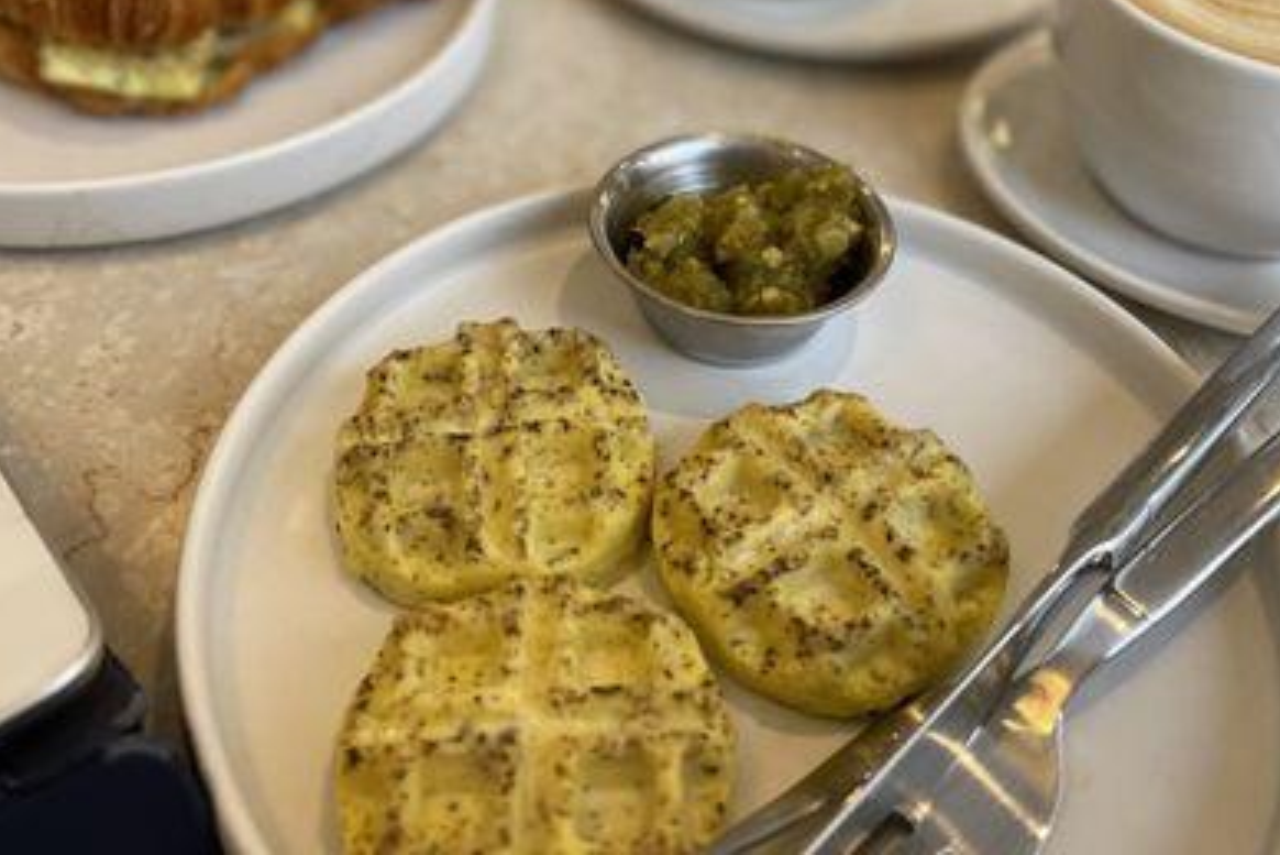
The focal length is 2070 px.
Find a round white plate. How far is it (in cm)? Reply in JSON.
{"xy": [846, 24], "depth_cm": 58.9}
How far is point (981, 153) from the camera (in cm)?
53.4
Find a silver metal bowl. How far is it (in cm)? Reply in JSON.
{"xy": [714, 176], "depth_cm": 50.1}
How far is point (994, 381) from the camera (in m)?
0.473
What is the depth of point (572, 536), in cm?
42.4
